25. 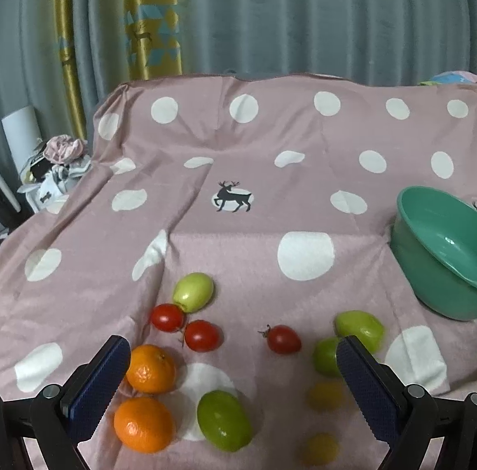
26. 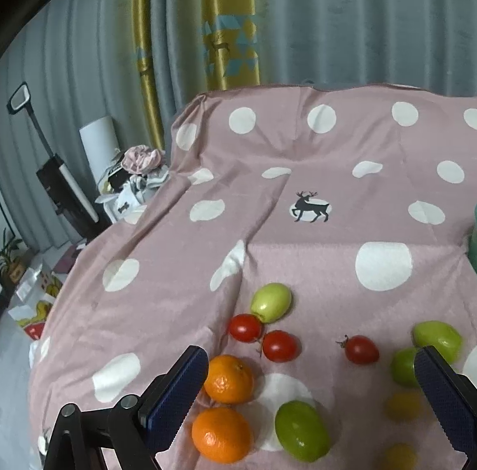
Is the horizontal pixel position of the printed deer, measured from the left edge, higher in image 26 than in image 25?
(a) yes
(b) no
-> a
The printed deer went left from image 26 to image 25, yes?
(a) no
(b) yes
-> b
